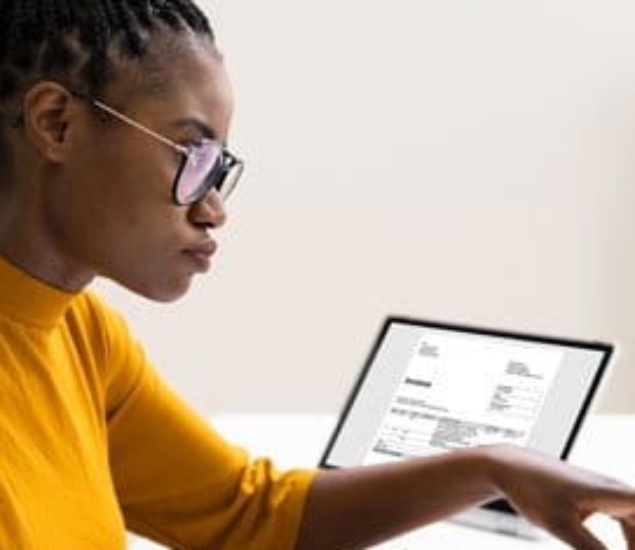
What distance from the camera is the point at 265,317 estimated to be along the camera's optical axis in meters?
3.64

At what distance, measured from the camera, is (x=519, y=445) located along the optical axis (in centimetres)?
173

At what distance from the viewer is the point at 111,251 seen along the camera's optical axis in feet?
4.68

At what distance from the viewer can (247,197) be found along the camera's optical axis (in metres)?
3.60

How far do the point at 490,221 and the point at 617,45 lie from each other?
0.41 m

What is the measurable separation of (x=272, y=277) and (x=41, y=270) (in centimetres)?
217

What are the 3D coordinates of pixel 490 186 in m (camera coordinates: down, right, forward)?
(-0.17, 0.34, 3.60)

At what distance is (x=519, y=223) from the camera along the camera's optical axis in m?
3.61

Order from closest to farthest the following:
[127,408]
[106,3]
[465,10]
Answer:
1. [106,3]
2. [127,408]
3. [465,10]

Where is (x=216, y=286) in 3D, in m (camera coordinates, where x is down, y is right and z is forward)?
(0.02, -0.20, 3.62)

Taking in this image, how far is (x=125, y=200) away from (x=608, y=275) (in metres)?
2.33

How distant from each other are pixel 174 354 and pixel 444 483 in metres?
2.02

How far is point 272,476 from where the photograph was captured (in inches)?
68.7

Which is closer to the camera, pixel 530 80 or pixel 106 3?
pixel 106 3

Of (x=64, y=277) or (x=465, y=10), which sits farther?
(x=465, y=10)

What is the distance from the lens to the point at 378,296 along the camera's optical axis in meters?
3.64

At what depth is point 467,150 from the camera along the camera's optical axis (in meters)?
3.59

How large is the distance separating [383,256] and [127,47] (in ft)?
7.35

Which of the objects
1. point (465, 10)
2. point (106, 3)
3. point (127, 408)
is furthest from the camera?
point (465, 10)

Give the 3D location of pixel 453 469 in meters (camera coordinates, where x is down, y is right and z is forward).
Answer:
(0.18, 0.12, 1.67)

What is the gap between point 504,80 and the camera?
3571 mm

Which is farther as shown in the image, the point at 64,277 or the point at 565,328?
the point at 565,328

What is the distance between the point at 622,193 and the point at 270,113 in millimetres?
705
